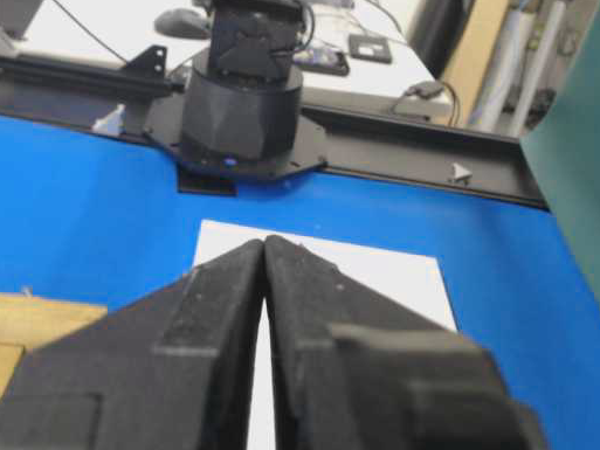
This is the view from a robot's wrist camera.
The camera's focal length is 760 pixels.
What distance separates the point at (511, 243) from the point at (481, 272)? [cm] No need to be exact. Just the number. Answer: 6
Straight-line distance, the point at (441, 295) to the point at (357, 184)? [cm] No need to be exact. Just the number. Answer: 15
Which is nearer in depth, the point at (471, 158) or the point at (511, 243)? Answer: point at (511, 243)
